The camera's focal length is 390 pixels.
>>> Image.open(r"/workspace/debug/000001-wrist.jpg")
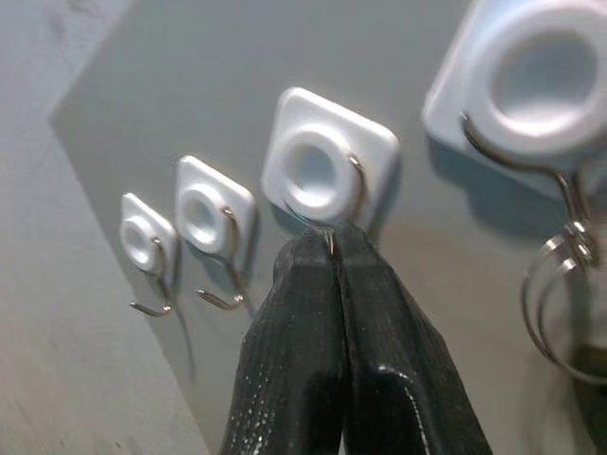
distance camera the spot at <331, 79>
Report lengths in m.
0.112 m
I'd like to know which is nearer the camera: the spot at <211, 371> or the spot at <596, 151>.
the spot at <596, 151>
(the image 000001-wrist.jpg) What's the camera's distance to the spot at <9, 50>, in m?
0.252 m
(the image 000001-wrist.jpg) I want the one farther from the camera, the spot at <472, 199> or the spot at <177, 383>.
the spot at <177, 383>
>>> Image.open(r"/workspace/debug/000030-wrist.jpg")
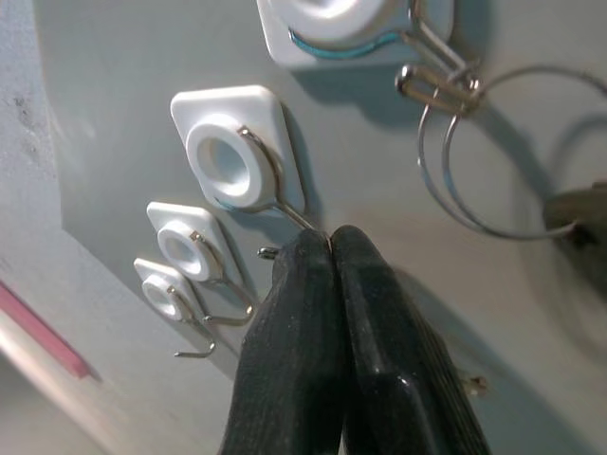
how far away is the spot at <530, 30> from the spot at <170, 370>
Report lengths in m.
0.337 m
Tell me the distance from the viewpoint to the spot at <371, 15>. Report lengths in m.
0.070 m
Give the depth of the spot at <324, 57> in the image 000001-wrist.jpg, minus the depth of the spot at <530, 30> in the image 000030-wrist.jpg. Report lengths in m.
0.044 m
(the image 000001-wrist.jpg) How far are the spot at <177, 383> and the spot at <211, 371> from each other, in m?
0.054 m
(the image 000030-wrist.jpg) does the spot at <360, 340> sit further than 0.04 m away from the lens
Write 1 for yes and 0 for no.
1
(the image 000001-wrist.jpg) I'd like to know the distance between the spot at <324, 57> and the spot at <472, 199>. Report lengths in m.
0.057 m
